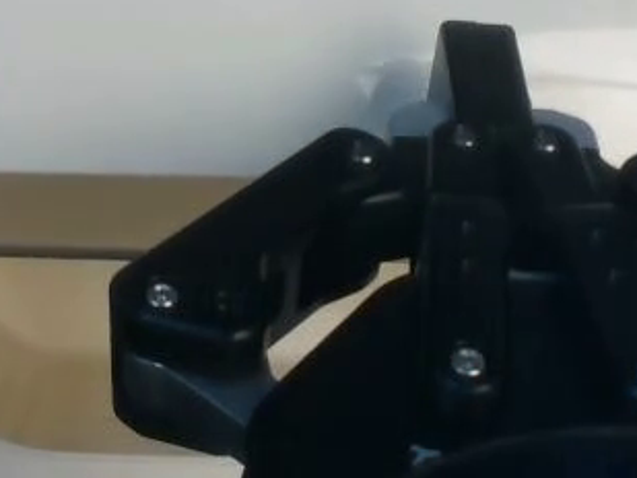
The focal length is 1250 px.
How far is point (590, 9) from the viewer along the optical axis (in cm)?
28.1

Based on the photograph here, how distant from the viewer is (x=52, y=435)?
42.8 centimetres

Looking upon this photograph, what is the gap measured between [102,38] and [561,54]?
0.332 feet

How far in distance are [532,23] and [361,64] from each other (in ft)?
0.129

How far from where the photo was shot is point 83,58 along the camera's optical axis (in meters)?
0.268

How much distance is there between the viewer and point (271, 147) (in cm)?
27.4

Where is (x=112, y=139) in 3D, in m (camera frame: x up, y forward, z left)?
(0.022, 0.269, 0.044)

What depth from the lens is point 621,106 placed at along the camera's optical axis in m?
0.284

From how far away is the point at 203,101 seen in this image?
27.3 centimetres

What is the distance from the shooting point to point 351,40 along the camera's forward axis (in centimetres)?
27.6

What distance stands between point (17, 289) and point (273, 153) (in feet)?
0.955

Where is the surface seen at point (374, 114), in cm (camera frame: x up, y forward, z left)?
(2.7, 27.6, -1.2)

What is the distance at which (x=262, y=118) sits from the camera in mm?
274

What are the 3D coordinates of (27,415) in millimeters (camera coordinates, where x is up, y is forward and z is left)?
(-64, 452, 106)

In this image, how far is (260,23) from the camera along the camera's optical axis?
27.4 centimetres
